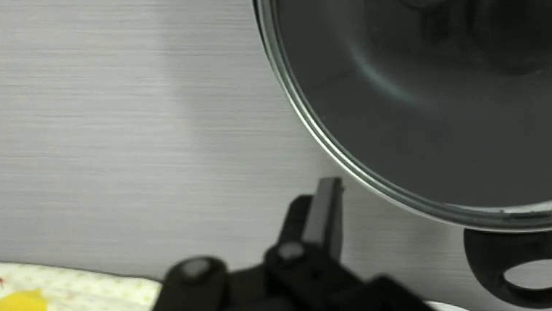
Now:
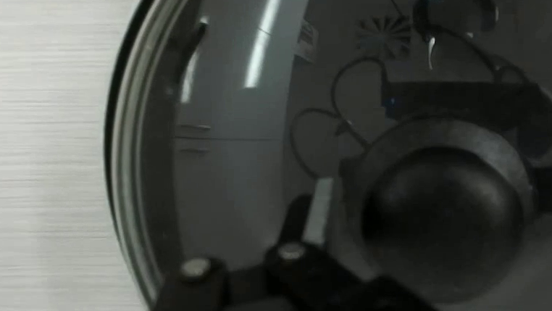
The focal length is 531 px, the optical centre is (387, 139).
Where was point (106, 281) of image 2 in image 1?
[218, 92]
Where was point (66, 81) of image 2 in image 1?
out of view
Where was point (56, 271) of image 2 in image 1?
[178, 83]
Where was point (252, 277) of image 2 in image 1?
on the gripper
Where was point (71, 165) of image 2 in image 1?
out of view
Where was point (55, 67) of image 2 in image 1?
out of view
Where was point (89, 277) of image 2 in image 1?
[204, 88]
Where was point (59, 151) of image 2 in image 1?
out of view
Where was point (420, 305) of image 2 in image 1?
on the gripper
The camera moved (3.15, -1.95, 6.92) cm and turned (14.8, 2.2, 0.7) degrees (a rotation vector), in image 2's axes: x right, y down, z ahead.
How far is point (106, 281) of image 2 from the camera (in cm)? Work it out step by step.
Match in image 1: (218, 92)
Lens distortion: small
Without the rotation = (218, 92) rotated by (-14.8, -2.2, -0.7) degrees = (193, 233)
Parallax in x = 193 - 106 = 87 px
Pixels from centre = 193 - 387 = -194 px
Depth = (focal length × move right - pixels from centre × move ahead) / parallax = (531 × 3.15 - (-194) × 6.92) / 87 = (1672.65 - (-1342.48)) / 87 = 3015.13 / 87 = 34.7 cm
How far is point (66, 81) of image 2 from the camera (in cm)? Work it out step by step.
Match in image 1: out of view, so can't triangulate
Estimated depth ≈ 31.9 cm
